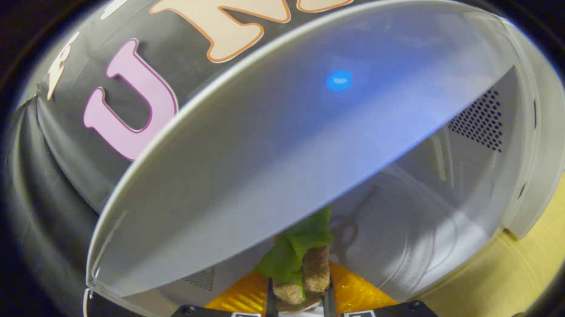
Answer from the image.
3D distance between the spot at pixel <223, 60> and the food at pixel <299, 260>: 0.38 meters.
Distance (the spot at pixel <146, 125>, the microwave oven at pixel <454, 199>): 0.55 meters.
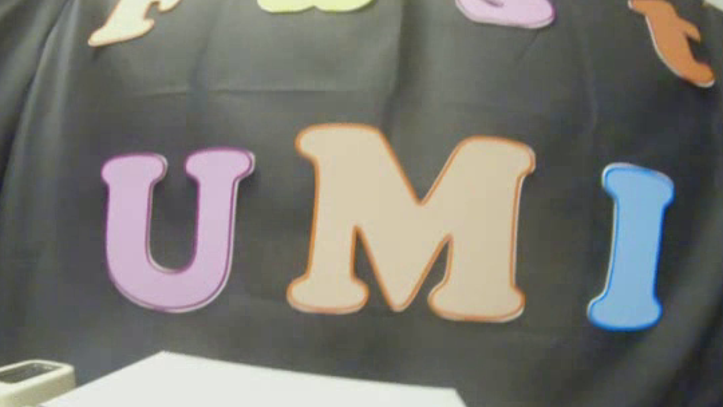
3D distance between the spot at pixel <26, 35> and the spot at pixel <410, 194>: 1.04 meters.
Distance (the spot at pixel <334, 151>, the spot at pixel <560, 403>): 0.60 meters.
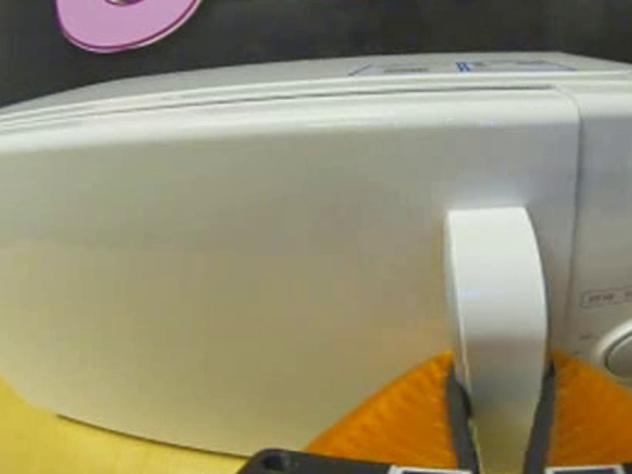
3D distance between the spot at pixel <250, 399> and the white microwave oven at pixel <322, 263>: 0.09 meters.
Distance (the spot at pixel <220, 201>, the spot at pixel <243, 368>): 0.08 meters.
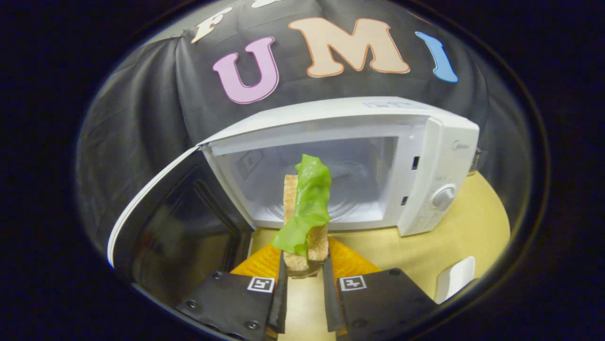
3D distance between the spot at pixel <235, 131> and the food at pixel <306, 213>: 0.17 meters.
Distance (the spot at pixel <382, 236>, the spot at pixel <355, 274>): 0.24 meters.
